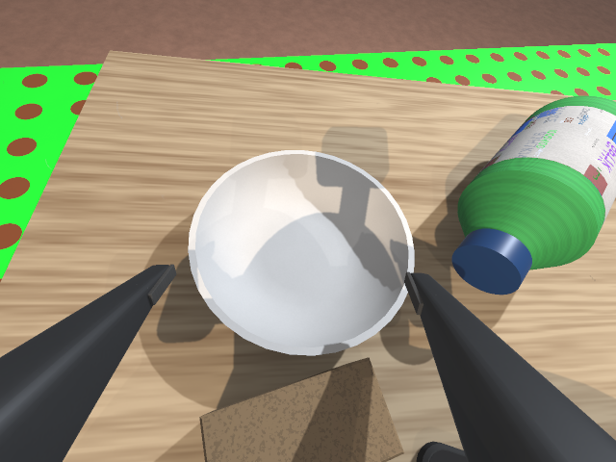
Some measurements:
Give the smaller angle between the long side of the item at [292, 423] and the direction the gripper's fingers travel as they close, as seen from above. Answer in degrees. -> 20
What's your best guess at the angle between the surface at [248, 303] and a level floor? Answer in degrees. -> 39
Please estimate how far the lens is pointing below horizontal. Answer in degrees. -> 61
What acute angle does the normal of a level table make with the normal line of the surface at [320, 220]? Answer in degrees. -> 0
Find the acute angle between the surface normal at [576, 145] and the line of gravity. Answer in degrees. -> 14
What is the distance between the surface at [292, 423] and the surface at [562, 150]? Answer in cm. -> 17
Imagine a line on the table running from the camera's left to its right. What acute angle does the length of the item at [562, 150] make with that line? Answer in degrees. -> 46
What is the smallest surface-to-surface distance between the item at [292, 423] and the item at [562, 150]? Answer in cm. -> 7
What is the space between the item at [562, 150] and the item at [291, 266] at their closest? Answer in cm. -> 2
